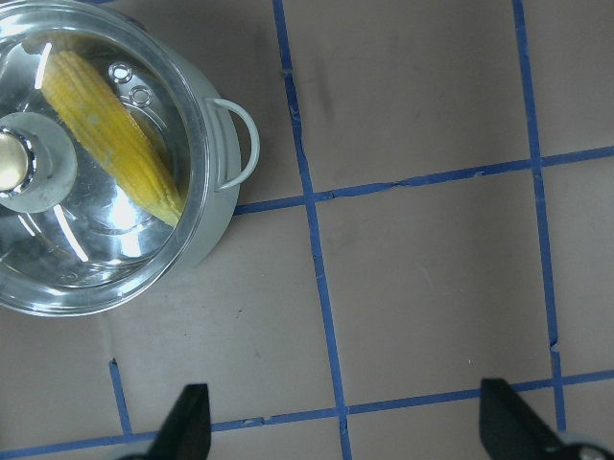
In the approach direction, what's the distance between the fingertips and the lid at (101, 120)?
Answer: 22.8 cm
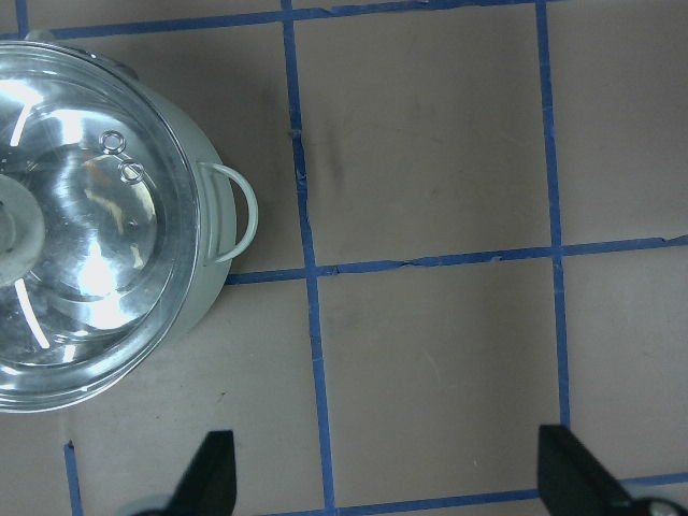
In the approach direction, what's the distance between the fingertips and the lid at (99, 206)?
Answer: 25.3 cm
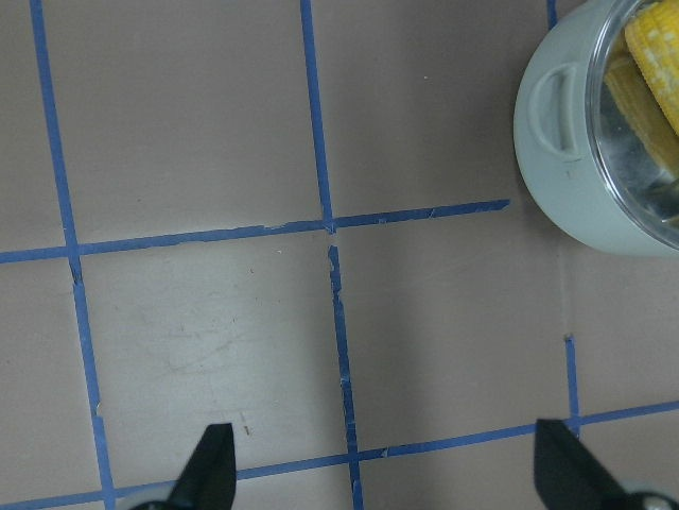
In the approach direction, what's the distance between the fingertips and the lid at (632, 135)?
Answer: 31.6 cm
